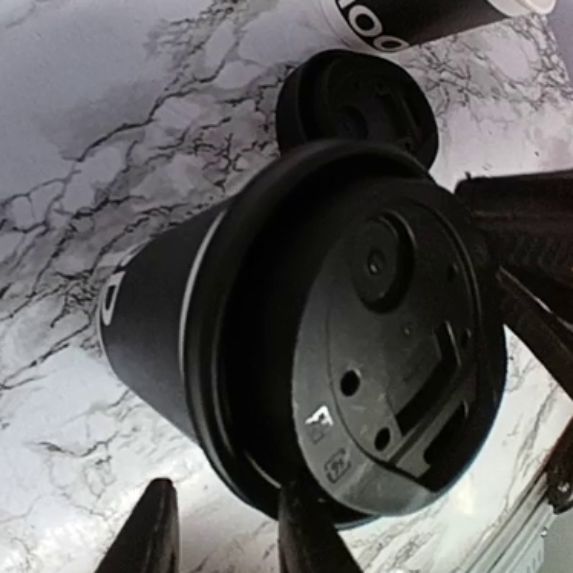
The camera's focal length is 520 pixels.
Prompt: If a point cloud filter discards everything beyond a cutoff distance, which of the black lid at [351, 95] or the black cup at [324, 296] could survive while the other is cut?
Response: the black cup

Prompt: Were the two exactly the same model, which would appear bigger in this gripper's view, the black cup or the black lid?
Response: the black cup

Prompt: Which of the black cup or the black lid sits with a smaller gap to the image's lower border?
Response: the black cup

